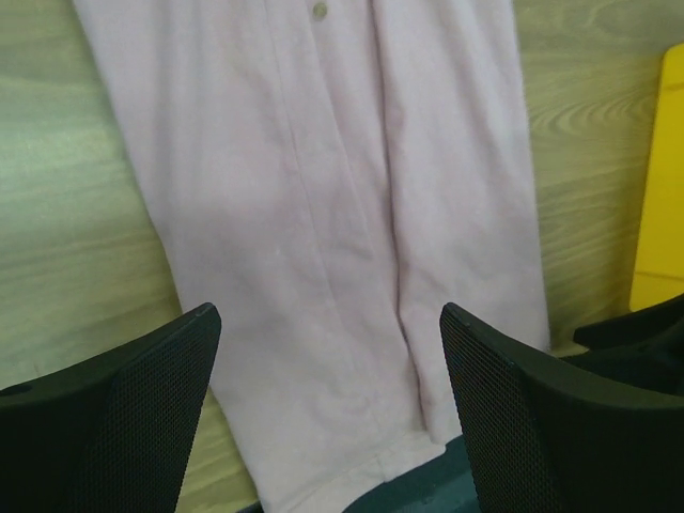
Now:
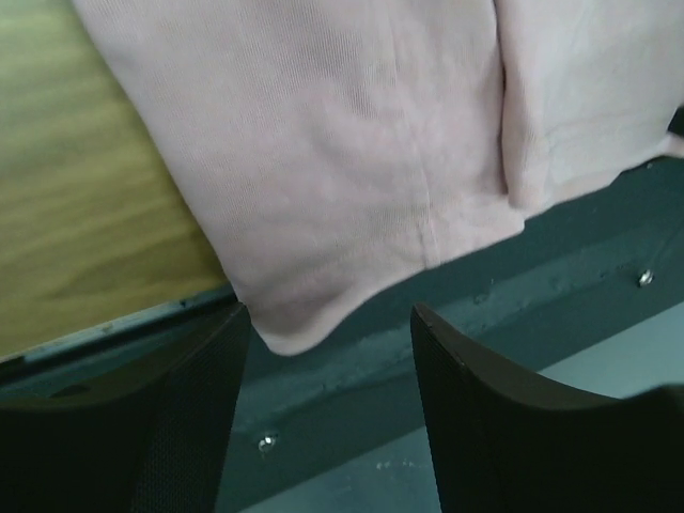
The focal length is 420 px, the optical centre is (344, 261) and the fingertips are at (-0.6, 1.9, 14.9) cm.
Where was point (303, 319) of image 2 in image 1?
out of view
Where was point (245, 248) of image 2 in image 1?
[272, 481]
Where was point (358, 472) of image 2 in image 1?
out of view
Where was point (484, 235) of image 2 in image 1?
[420, 457]
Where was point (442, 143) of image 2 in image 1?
[385, 406]
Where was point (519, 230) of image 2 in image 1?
[443, 451]
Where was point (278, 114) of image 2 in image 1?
[292, 403]
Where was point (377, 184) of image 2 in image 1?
[349, 434]
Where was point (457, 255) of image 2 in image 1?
[405, 471]
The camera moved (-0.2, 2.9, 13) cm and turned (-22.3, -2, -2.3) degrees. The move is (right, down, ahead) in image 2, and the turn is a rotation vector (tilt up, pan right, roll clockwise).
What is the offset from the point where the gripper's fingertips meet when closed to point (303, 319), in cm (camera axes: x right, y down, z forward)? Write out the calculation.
Same point in image 1: out of view, so can't triangulate
Depth ≈ 16.5 cm
Right of the camera = (x - centre x) × depth / focal length = (303 - 344) × 16.5 / 420 = -1.6 cm
Down from the camera = (y - centre y) × depth / focal length = (319 - 261) × 16.5 / 420 = 2.3 cm
From the fingertips = (right, down, depth) - fingertips = (-1.6, 2.3, 16.5) - (-0.6, 1.9, 14.9) = (-1.0, 0.4, 1.6) cm
If I closed now, would that point be between the fingertips? maybe
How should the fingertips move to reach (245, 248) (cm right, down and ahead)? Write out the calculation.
Same point in image 1: (272, 481)
Lens distortion: small
With the camera's turn undone = (272, 481) rotated by (22.3, 2, 2.3) degrees = (289, 297)
Parallax in y = 297 - 248 = 49 px
Pixels from centre = 297 - 261 = 36 px
Depth = (focal length × move down - pixels from centre × move ahead) / parallax = (420 × 2.9 - 36 × 13) / 49 = (1218 - 468) / 49 = 750 / 49 = 15.3 cm
Right of the camera = (x - centre x) × depth / focal length = (245 - 344) × 15.3 / 420 = -3.6 cm
Down from the camera = (y - centre y) × depth / focal length = (248 - 261) × 15.3 / 420 = -0.5 cm
From the fingertips = (right, down, depth) - fingertips = (-3.6, -0.5, 15.3) - (-0.6, 1.9, 14.9) = (-3.0, -2.4, 0.4) cm
If I closed now, would that point be between the fingertips? no
